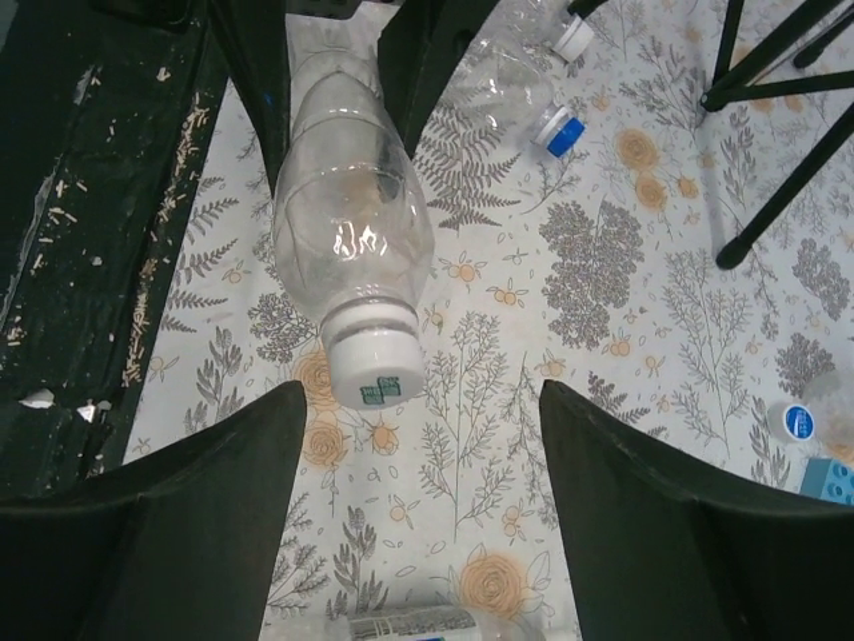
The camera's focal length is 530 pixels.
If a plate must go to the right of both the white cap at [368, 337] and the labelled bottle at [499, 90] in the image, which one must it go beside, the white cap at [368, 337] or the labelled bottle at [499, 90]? the labelled bottle
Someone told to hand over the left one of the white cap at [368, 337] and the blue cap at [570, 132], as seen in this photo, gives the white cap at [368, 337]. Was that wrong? no
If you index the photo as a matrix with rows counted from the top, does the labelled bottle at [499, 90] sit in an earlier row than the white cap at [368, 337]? yes
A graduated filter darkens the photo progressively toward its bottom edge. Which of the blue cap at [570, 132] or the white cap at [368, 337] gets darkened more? the white cap
